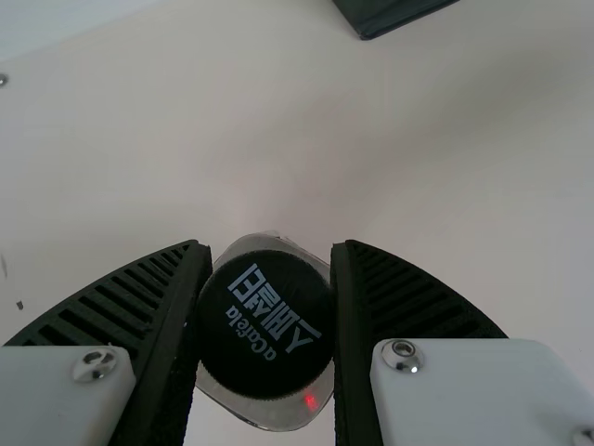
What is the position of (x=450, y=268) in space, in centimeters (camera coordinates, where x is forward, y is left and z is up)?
(28.3, -12.1, -4.0)

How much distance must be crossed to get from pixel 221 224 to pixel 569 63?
1.188 ft

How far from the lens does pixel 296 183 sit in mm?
301

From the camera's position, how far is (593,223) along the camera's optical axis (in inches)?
11.71

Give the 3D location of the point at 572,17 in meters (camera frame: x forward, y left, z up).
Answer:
(0.363, -0.278, 0.202)

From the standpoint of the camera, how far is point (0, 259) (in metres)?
0.275

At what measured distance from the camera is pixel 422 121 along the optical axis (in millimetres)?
322

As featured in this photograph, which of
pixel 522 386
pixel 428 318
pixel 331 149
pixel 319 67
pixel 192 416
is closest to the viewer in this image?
pixel 522 386

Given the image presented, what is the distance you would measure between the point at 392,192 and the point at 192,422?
0.743ft

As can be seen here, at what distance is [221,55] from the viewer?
13.30 inches

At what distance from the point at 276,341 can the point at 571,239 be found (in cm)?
30.3

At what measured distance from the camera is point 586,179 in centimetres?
30.9

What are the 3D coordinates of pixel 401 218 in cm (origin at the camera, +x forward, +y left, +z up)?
(29.4, -8.5, -0.1)

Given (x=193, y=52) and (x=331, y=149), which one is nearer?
(x=331, y=149)

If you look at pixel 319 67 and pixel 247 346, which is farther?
pixel 319 67

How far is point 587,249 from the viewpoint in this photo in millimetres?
290

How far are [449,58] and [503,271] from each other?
20.5 cm

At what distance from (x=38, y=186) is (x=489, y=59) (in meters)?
0.420

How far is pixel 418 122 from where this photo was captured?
1.056ft

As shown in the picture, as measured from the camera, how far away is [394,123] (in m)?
0.321

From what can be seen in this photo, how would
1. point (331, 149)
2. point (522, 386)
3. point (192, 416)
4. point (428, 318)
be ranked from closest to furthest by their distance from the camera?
1. point (522, 386)
2. point (428, 318)
3. point (192, 416)
4. point (331, 149)

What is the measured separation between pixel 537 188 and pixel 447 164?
78mm

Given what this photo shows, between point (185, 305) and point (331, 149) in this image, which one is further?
point (331, 149)
